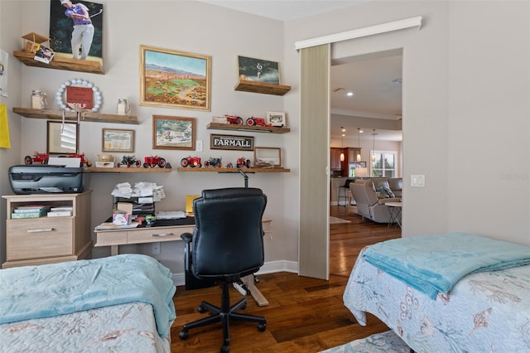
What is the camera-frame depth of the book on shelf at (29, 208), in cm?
179.5
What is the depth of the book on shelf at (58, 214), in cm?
184.6
